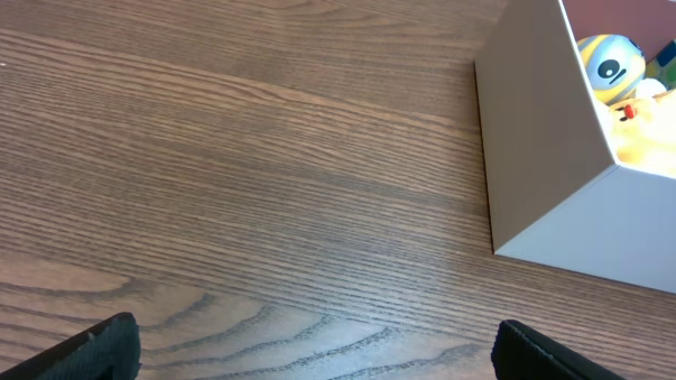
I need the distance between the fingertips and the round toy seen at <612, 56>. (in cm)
Approx. 29.8 cm

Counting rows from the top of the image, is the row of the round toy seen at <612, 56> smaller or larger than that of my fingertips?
Smaller

